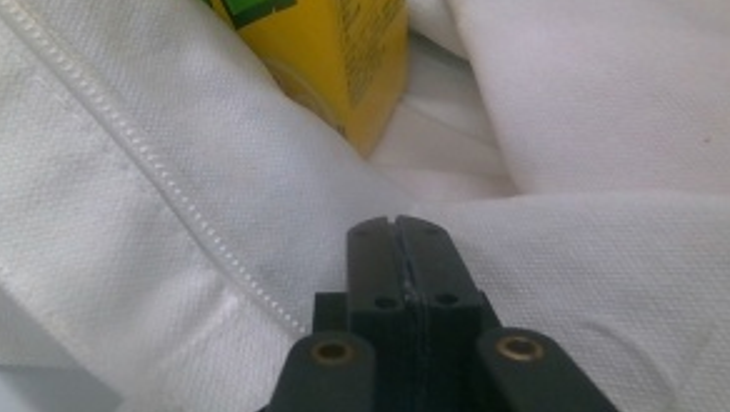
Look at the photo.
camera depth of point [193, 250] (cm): 9.2
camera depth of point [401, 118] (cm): 16.7
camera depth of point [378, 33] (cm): 13.7
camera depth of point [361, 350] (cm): 6.8
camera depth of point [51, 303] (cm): 8.3
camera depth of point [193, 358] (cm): 9.1
